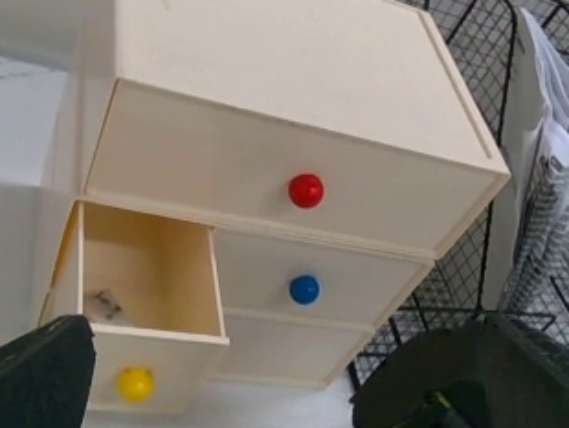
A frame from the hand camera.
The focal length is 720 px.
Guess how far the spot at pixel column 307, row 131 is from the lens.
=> It's 365 millimetres away.
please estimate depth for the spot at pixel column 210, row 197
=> That's 388 millimetres.
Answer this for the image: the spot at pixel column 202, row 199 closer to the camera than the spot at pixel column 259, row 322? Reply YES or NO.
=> YES.
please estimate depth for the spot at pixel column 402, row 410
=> Roughly 275 millimetres from the viewpoint.
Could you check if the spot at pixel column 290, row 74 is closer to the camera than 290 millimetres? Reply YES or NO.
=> NO.
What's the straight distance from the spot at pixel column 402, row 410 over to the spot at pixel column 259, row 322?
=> Close to 216 millimetres.
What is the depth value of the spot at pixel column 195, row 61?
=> The spot at pixel column 195, row 61 sits about 359 millimetres away.
